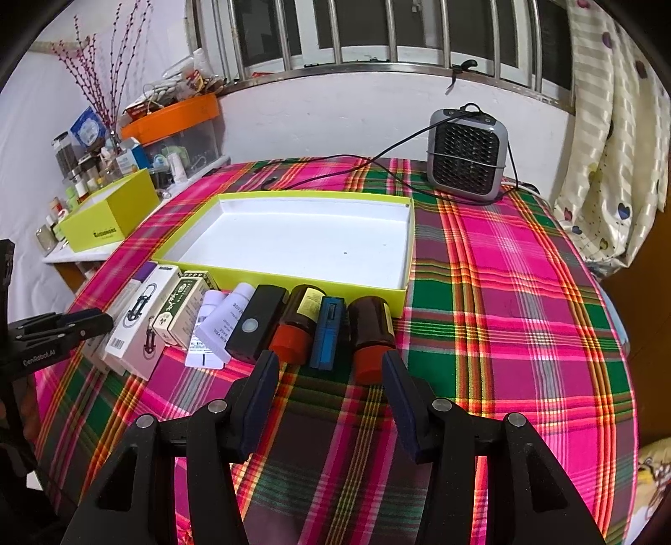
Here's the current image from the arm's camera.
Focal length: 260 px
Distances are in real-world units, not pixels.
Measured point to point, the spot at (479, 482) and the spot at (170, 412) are 22.9 cm apart.
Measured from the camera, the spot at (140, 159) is 49.5 cm away.
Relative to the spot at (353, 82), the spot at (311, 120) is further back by 9.3 cm.
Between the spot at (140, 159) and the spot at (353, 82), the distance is 60.6 cm.
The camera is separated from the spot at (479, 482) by 10.8 cm.
